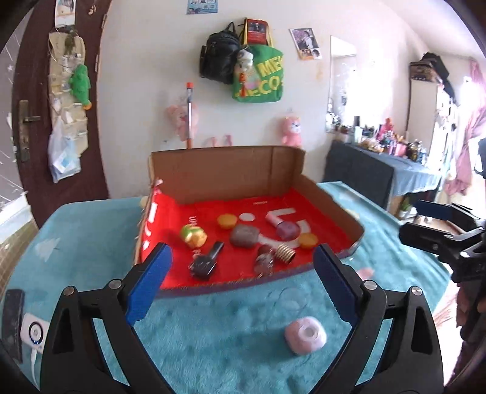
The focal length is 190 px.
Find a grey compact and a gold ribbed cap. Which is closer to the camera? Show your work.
Grey compact: at (244, 236), depth ~ 31.9 cm
Gold ribbed cap: at (285, 252), depth ~ 28.6 cm
Compare the depths: 28.6 < 31.9
Closer to the camera: gold ribbed cap
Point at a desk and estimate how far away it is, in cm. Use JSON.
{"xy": [91, 230], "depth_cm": 31.8}
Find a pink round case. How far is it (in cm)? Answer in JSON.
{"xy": [305, 335], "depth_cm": 15.9}
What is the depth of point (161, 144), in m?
1.18
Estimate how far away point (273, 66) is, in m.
0.93
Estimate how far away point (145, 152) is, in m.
1.18
